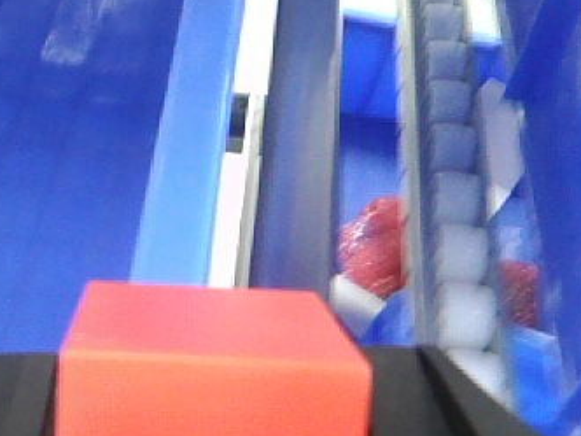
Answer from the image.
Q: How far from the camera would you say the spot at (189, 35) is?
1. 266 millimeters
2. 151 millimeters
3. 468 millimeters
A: 1
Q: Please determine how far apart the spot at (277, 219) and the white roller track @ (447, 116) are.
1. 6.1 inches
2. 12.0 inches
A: 1
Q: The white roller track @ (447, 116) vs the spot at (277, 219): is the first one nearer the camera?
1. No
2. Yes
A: 1
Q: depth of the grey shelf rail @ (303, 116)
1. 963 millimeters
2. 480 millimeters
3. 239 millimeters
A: 2
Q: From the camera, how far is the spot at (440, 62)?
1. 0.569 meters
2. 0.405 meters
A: 1
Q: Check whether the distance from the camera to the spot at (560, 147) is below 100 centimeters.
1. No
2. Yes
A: 2
